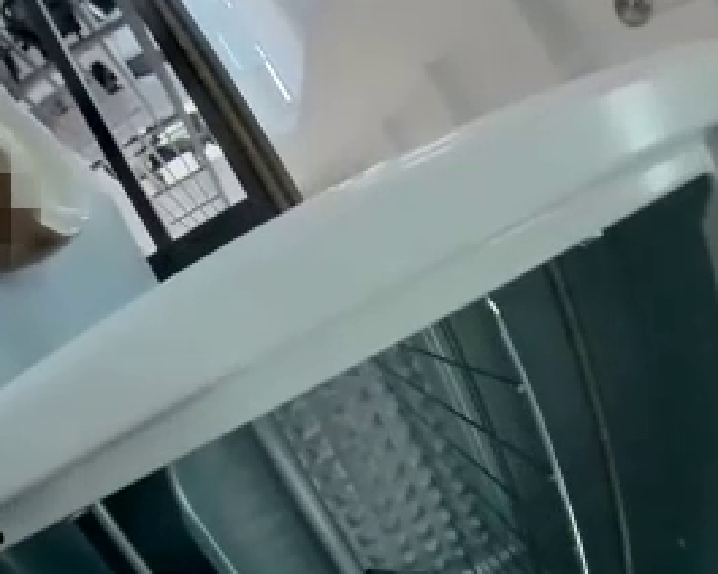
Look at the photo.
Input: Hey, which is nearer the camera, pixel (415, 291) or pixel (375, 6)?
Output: Should be pixel (415, 291).
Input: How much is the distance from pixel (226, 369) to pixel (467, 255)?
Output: Close to 45mm.
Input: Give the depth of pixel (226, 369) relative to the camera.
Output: Close to 62mm.
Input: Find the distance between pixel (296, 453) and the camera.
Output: Maybe 309mm.
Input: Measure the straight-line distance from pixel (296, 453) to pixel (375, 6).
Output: 3558mm
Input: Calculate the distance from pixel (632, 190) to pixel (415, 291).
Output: ~54mm
